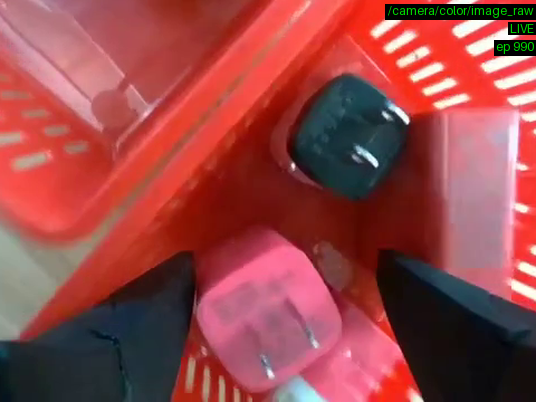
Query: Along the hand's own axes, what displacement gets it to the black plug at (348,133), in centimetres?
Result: 1.4 cm right, 3.8 cm up and 0.3 cm forward in the hand's frame.
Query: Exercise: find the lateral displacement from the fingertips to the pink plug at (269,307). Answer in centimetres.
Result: Roughly 0.8 cm left.
